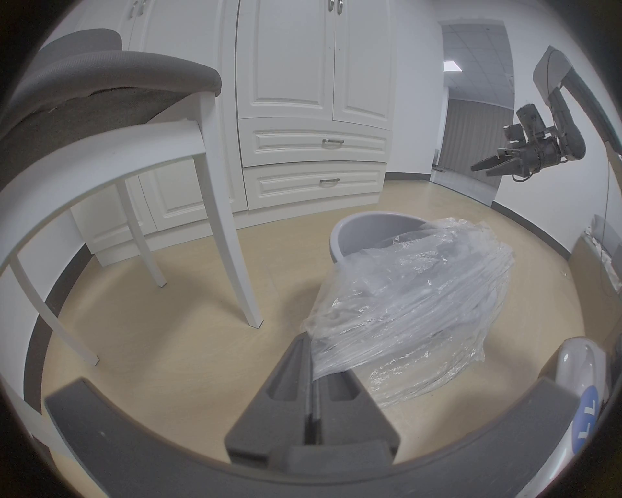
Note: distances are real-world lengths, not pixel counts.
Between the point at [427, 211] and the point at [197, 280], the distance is 1.298 m.
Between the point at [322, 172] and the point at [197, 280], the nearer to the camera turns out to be the point at [197, 280].
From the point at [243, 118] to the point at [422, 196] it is 1.454 m.
